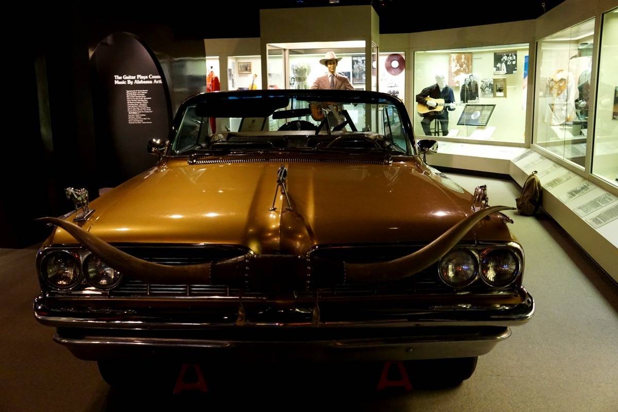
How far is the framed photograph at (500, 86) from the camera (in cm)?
1157.0
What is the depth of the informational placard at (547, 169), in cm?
831.2
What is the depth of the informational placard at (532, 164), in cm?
928.9
